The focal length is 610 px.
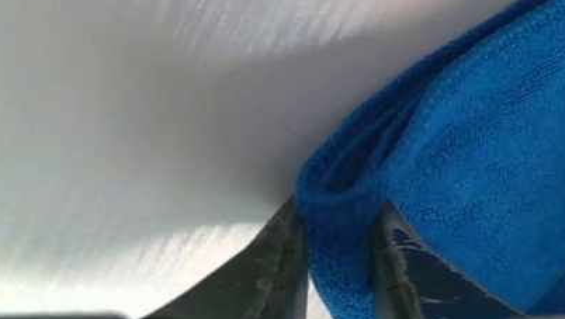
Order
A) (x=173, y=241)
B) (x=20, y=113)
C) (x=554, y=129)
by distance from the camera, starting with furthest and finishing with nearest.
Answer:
(x=554, y=129) → (x=173, y=241) → (x=20, y=113)

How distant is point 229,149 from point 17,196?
0.041 m

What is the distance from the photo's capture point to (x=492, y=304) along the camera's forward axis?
0.081 metres

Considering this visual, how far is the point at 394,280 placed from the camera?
0.092 m

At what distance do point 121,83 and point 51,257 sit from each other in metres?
0.039

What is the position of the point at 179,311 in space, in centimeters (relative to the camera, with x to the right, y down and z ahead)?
(-1.3, 2.0, 8.2)

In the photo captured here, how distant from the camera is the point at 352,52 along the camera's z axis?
0.134 meters

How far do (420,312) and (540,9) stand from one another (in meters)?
0.103

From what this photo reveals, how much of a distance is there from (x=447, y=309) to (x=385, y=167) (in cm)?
6.6

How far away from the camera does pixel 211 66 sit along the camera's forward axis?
0.393 ft

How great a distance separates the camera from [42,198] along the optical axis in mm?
118

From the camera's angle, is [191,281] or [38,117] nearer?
[38,117]

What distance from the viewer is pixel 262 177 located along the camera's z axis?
0.140m

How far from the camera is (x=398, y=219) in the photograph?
0.123 meters

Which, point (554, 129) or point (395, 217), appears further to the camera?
point (554, 129)

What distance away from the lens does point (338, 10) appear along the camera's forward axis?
0.416 ft

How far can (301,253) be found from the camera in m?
0.117

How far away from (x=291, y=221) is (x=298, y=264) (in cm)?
1.6

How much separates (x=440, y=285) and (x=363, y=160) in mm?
59

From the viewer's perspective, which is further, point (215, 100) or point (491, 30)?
point (491, 30)

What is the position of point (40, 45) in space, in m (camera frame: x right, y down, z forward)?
(-0.040, -0.019, 0.103)

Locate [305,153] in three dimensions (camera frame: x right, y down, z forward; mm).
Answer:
(6, -1, 143)

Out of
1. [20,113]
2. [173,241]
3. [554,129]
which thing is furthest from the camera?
[554,129]
